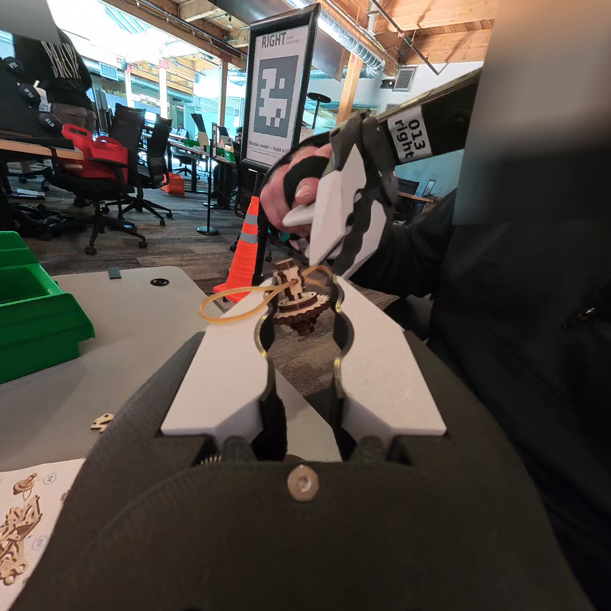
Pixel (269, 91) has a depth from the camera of 25 inches.
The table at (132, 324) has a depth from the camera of 16 inches.
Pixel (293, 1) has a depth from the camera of 125 inches.
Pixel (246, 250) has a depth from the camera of 68 inches.
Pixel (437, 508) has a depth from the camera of 2 inches.
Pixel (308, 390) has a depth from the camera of 50 inches.
